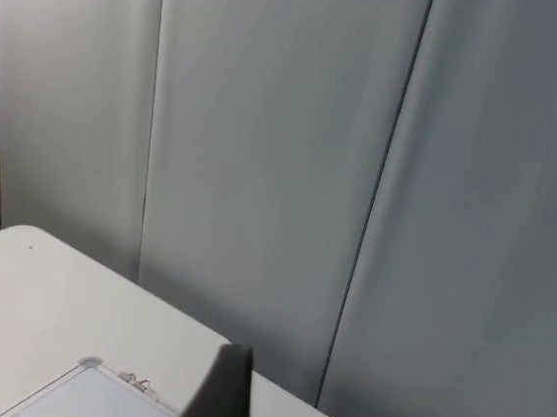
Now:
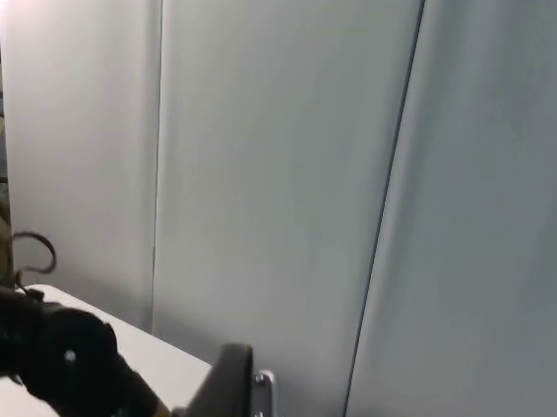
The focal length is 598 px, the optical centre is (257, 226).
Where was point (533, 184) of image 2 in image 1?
[537, 166]
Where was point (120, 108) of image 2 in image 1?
[116, 51]
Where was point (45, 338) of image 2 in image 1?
moved
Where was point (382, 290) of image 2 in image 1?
[372, 260]
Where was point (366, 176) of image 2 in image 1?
[366, 144]
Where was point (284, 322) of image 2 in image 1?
[272, 283]
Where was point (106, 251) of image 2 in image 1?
[96, 197]
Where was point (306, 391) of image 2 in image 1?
[288, 352]
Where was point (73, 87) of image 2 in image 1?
[68, 24]
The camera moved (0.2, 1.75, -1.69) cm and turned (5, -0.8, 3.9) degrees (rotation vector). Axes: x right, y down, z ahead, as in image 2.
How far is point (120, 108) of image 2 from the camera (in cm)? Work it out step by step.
In image 1: (116, 51)
Lens distortion: small
With the camera's turn undone = (116, 51) rotated by (-5, 0.8, -3.9) degrees = (118, 116)
Parallax in y = 116 − 108 = 8 px, too small to triangulate
Depth ≈ 97.7 cm
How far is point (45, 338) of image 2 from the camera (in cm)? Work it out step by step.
In image 1: it moved, so can't triangulate
Depth ≈ 34.0 cm
